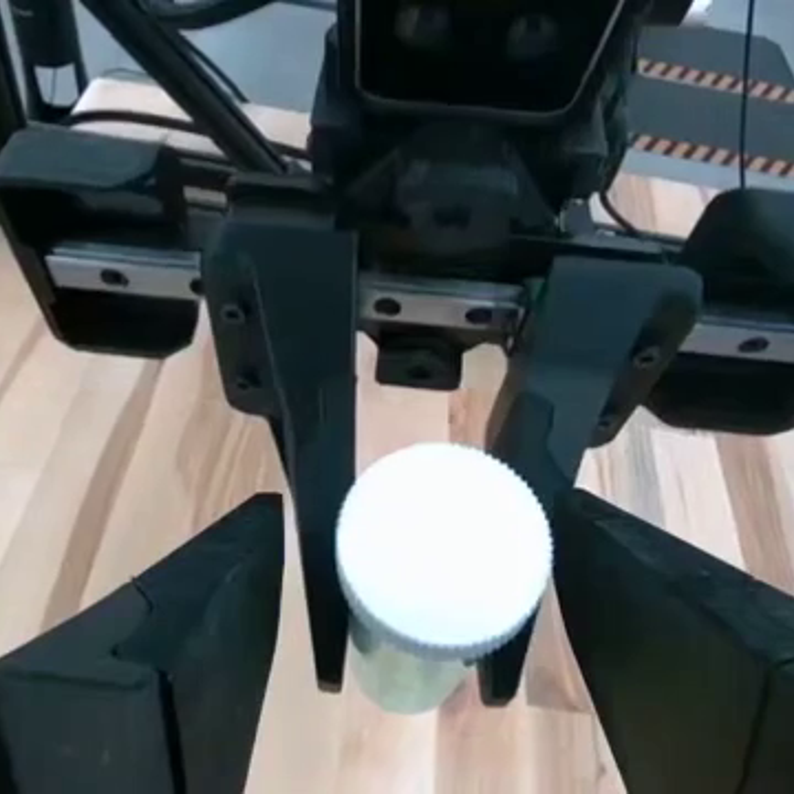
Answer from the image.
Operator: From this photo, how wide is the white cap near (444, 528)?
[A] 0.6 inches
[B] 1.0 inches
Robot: B
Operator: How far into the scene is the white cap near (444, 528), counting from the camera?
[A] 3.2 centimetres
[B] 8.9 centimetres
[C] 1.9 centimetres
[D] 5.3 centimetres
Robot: B
